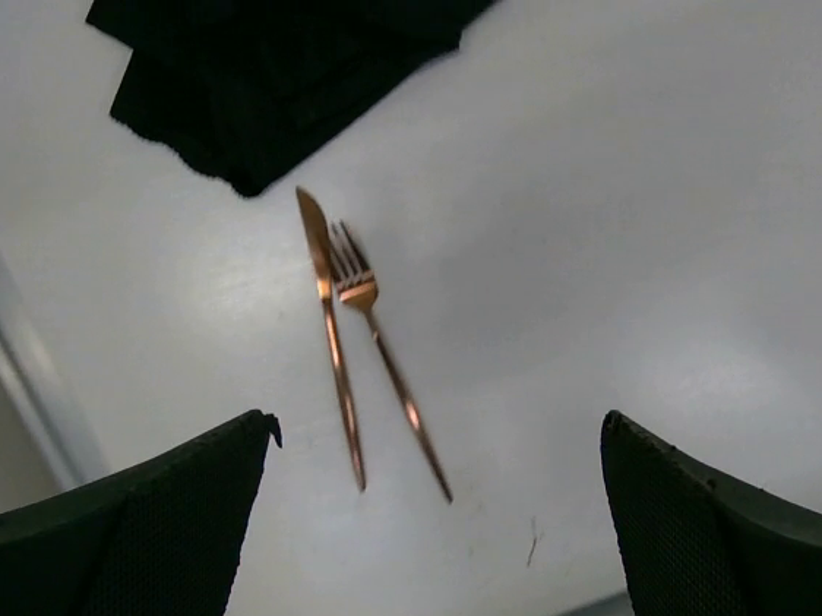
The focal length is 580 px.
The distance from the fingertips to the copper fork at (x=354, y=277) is 25 cm.
